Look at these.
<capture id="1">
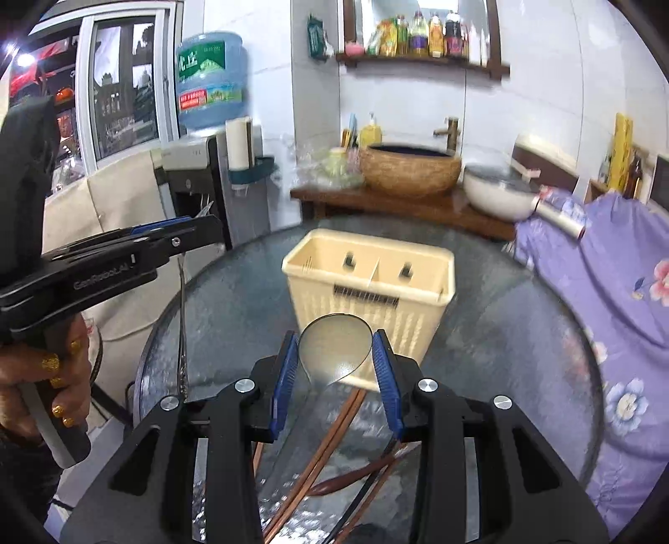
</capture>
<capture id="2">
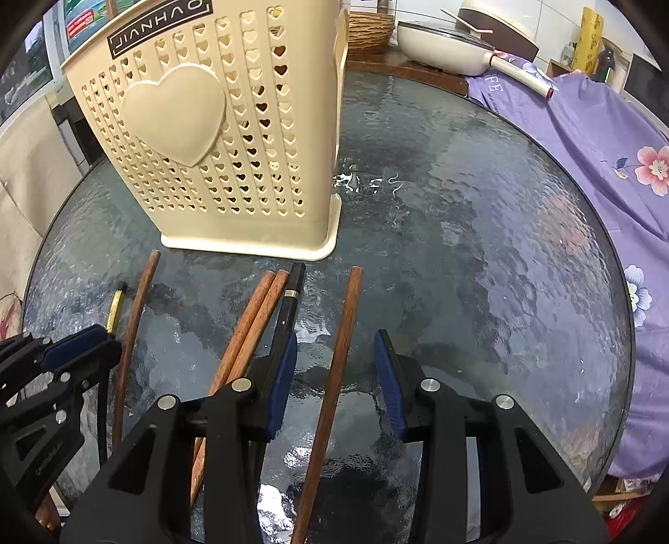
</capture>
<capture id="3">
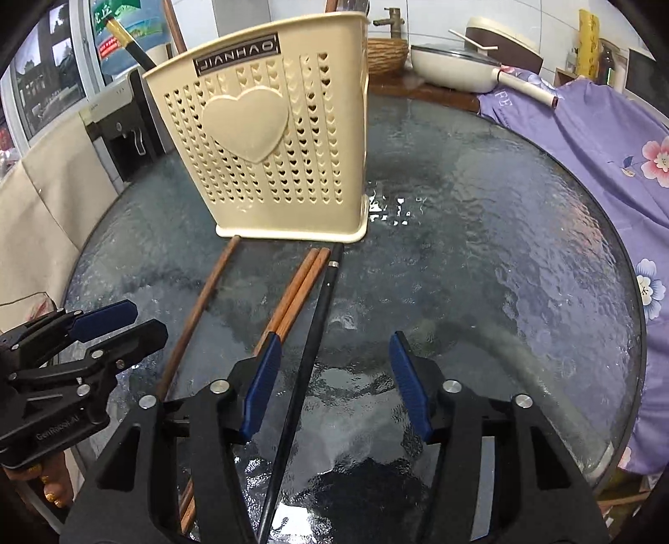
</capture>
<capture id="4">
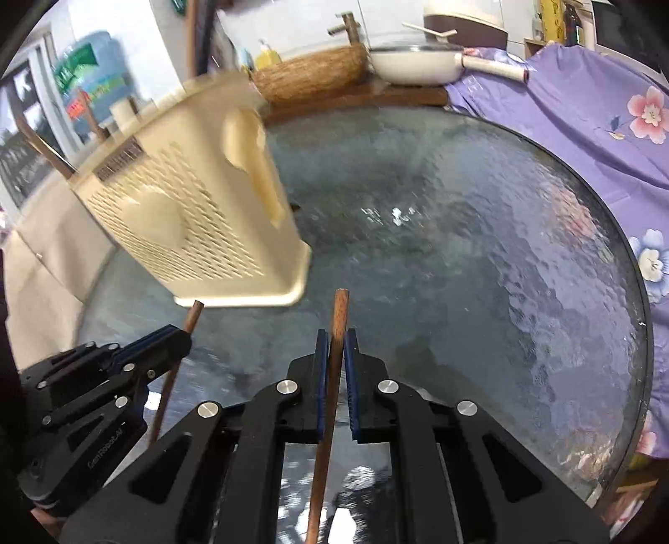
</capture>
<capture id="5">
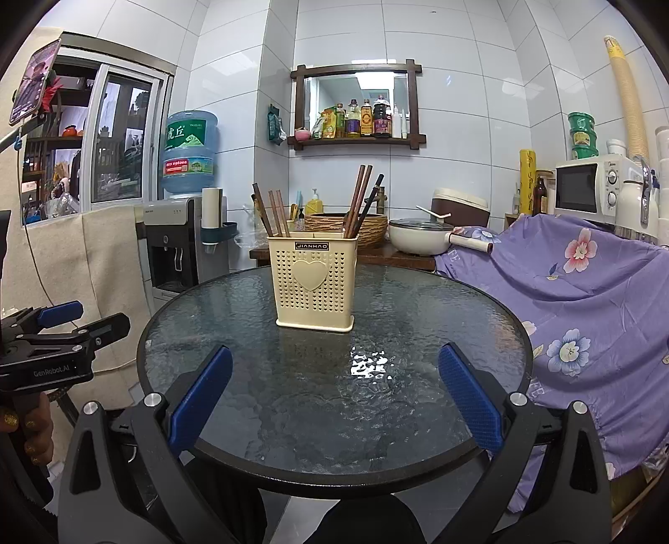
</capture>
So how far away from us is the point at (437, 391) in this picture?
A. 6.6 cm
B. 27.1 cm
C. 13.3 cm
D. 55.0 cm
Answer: B
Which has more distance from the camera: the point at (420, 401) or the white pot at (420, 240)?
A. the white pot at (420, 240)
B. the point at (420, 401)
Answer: A
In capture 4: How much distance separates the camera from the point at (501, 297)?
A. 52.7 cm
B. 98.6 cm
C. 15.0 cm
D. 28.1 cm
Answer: C
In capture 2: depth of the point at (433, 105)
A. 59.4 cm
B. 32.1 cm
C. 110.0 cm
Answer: B
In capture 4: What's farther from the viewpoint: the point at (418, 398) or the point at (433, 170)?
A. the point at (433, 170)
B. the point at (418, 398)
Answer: A
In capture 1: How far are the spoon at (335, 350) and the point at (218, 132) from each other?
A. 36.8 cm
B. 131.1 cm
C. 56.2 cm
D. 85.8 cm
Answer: D
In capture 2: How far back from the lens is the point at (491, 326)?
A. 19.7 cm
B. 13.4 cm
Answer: B
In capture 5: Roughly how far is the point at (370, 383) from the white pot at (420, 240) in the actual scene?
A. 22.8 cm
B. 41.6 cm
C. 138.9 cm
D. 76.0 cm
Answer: D
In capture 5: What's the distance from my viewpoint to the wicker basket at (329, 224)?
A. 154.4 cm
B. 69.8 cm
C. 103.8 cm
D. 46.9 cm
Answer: C
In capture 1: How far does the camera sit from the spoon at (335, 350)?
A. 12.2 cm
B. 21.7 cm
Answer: A
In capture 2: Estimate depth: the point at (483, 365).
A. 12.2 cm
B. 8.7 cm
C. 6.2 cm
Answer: A
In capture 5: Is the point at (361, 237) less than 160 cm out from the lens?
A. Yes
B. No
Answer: A
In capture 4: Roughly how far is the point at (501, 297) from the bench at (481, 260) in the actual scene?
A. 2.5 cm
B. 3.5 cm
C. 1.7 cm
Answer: B
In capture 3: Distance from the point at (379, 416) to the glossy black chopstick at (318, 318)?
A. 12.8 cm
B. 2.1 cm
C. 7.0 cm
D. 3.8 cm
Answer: C
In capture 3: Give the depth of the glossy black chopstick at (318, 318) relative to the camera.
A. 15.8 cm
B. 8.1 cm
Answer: A
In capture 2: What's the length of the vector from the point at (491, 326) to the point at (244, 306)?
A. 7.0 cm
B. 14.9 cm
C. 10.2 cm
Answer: B
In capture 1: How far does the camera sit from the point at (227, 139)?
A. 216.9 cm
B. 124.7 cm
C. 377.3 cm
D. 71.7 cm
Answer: D
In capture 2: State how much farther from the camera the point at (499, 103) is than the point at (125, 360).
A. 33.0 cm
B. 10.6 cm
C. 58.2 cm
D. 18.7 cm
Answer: A
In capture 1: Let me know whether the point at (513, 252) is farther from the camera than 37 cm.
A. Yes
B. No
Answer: A
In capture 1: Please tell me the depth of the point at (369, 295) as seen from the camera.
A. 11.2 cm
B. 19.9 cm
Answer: B
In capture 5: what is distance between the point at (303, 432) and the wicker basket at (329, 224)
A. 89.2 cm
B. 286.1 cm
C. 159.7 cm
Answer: A
